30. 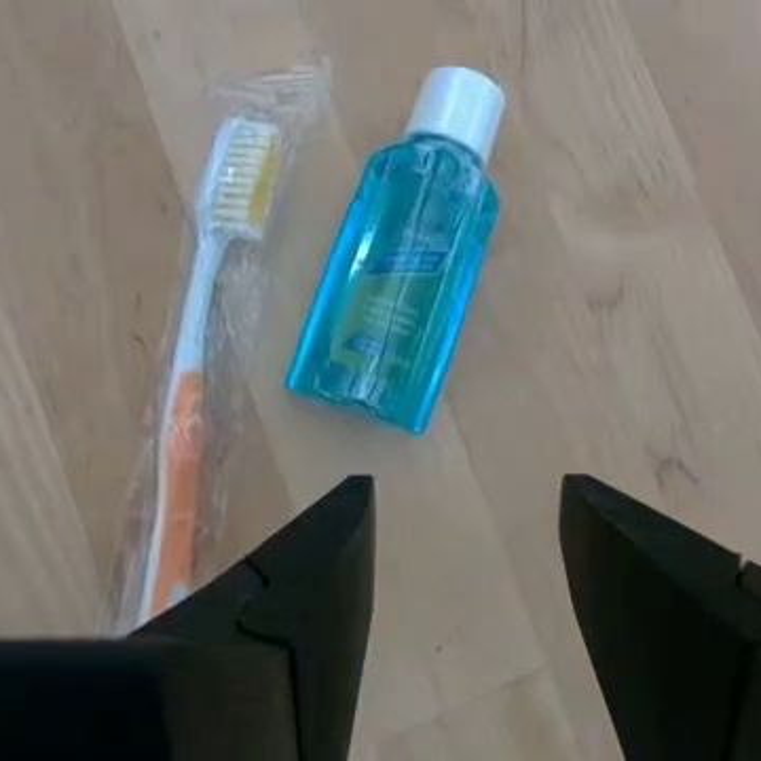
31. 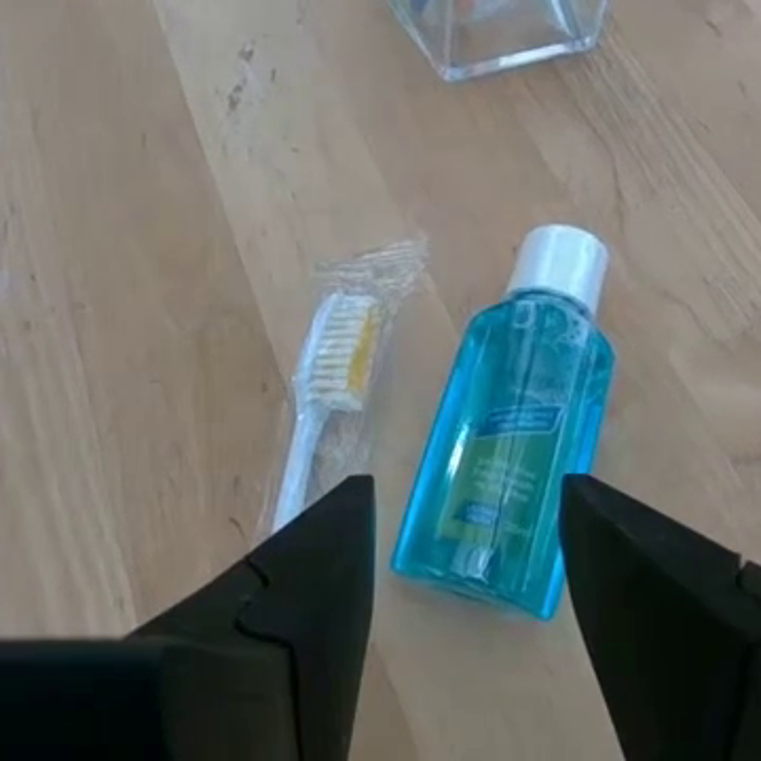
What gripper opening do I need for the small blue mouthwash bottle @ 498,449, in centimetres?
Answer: 3.5
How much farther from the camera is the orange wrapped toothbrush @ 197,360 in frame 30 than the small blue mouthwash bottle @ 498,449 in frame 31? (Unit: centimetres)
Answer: 2.4
